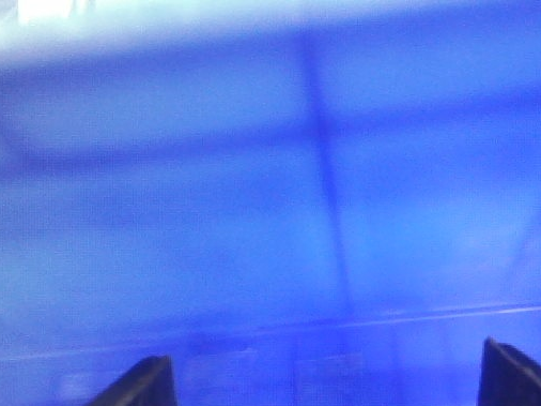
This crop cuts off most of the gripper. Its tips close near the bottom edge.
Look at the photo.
Prompt: how far up or down should you move the gripper, in its own frame, to line up on the blue bin located at (x=304, y=203)?
Response: Up 2.6 cm

Prompt: Looking at the image, how far left or right of the fingertips is the blue bin located at (x=304, y=203)?
Response: Left 0.7 cm

